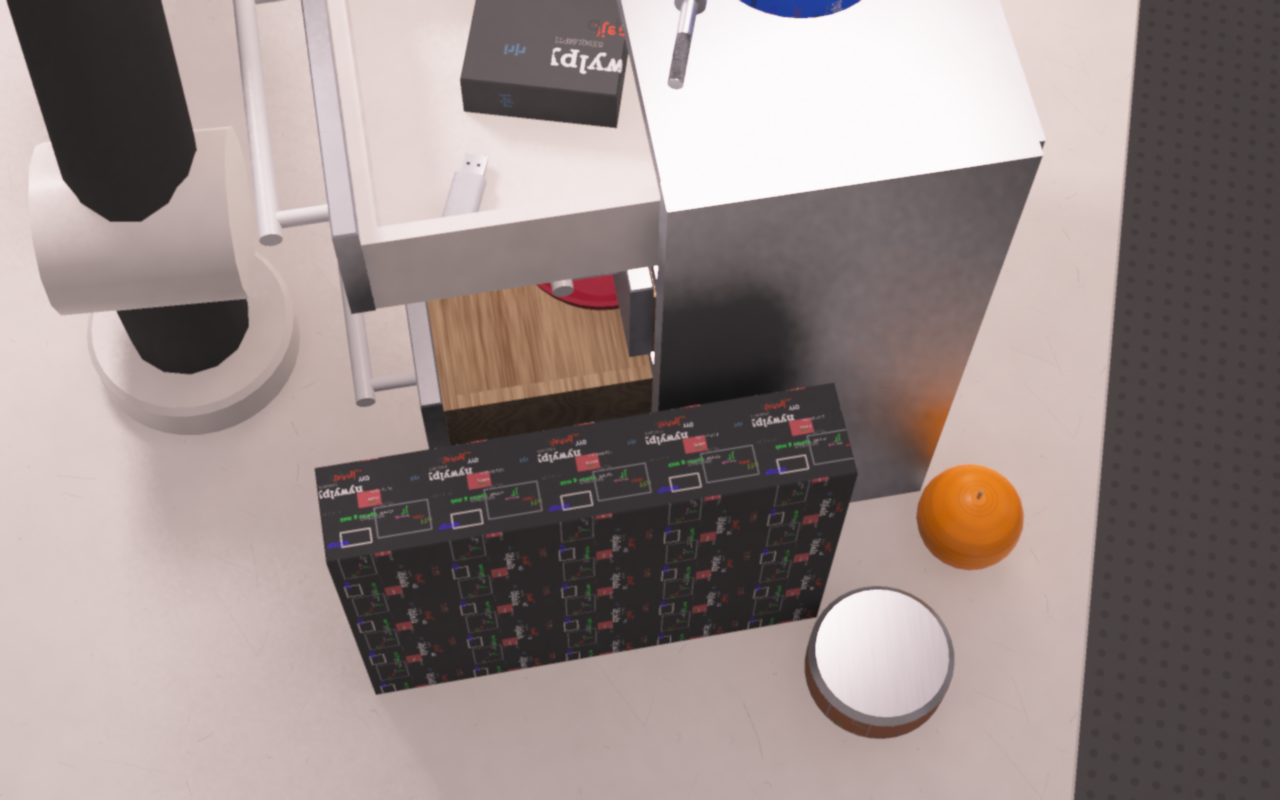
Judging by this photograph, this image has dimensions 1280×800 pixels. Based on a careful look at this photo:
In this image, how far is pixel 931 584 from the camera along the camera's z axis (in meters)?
1.151

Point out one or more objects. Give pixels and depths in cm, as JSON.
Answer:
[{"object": "box", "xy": [588, 536], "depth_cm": 95.5}, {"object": "USB stick", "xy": [467, 186], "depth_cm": 92.1}]

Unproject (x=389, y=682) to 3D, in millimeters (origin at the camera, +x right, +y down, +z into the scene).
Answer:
(-146, 164, 1099)

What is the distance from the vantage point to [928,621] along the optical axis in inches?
43.43

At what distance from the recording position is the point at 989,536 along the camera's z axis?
1109mm

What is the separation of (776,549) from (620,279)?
0.173 meters

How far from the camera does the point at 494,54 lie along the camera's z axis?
3.059 feet

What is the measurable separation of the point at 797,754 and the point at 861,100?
0.424m

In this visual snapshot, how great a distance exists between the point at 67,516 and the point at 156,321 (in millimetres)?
147

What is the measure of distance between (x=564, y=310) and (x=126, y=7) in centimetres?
30.4

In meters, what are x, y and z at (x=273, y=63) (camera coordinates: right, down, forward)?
(-0.255, -0.234, 1.315)

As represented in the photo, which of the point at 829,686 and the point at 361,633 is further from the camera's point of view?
the point at 829,686

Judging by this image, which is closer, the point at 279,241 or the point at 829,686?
the point at 279,241

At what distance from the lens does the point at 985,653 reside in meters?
1.132

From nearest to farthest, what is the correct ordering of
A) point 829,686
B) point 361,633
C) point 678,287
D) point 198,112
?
point 678,287, point 361,633, point 829,686, point 198,112

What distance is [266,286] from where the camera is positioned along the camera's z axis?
1196mm

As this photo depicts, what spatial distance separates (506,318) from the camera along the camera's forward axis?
1.105 meters

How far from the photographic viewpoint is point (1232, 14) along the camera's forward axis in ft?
7.706
